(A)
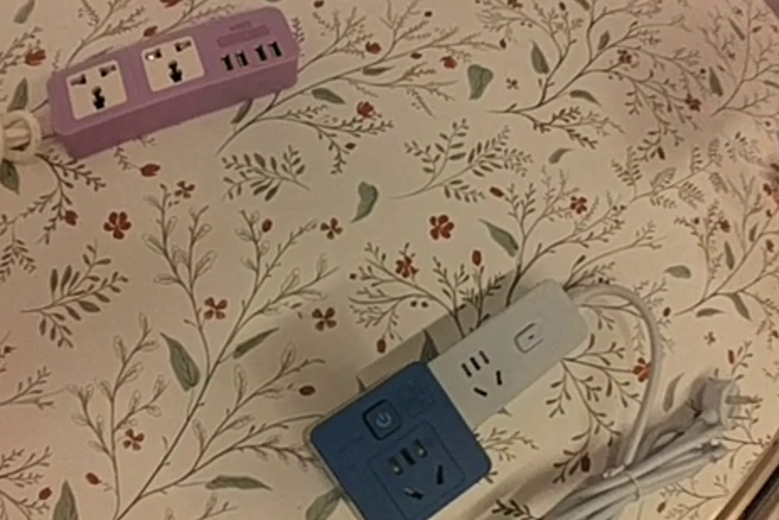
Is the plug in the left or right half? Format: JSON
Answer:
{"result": "right"}
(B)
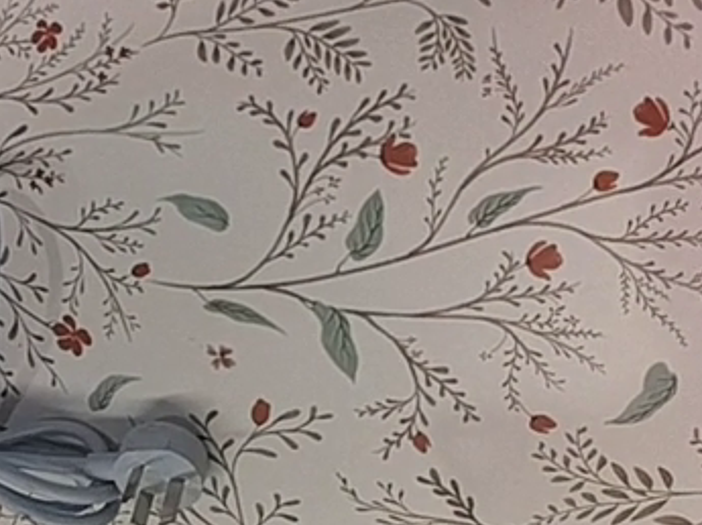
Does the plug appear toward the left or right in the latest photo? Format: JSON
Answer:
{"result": "left"}
